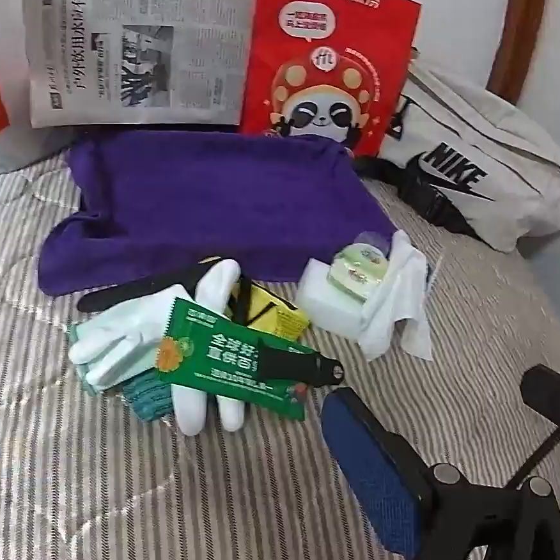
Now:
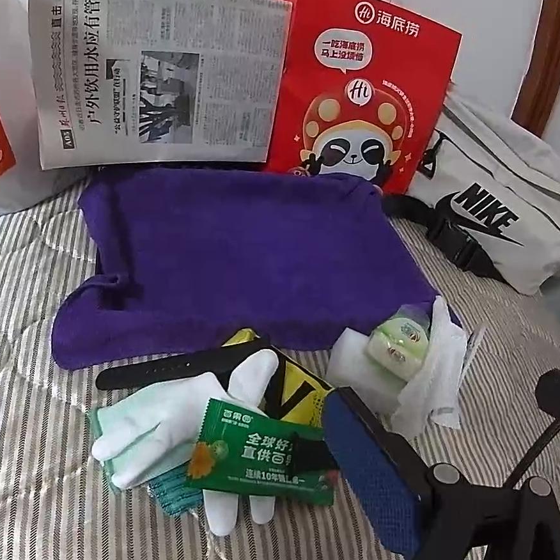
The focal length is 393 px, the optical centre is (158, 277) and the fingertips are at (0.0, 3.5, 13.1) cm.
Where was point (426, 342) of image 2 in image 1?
[386, 264]
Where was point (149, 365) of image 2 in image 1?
[126, 285]
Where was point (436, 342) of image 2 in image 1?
[395, 262]
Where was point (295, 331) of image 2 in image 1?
[264, 263]
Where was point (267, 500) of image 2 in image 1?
[236, 405]
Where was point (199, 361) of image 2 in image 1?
[171, 278]
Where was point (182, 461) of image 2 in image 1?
[152, 363]
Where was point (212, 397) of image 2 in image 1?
[177, 296]
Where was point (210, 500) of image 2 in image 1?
[178, 396]
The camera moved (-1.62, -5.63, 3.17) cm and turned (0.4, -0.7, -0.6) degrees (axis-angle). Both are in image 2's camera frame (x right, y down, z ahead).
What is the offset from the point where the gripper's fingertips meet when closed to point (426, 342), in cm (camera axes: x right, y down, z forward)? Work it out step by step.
Match in image 1: (386, 264)
Lens distortion: too large to triangulate
Depth by eye ≈ 24.6 cm
Right of the camera ≈ 20.5 cm
Down from the camera ≈ 5.0 cm
From the fingertips = (right, down, depth) - fingertips = (20.5, 5.0, 24.6) - (0.0, 3.5, 13.1) = (20.5, 1.5, 11.5) cm
Would the fingertips close on that exact spot? no
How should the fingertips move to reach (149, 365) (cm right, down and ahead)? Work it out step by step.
Match in image 1: (126, 285)
Lens distortion: small
Without the rotation = (126, 285) rotated by (-0.4, 0.7, 0.6) degrees = (131, 287)
Parallax in y = 287 - 365 = -78 px
Pixels from centre = 287 - 277 = 10 px
Depth = (focal length × move down - pixels from centre × move ahead) / parallax = (393 × (-5.63) - 10 × 3.17) / (-78) = (-2212.59 - 31.7) / (-78) = -2244.29 / (-78) = 28.8 cm
Right of the camera ≈ -0.7 cm
Down from the camera ≈ 6.6 cm
From the fingertips = (right, down, depth) - fingertips = (-0.7, 6.6, 28.8) - (0.0, 3.5, 13.1) = (-0.7, 3.1, 15.7) cm
Would the fingertips close on that exact spot? no
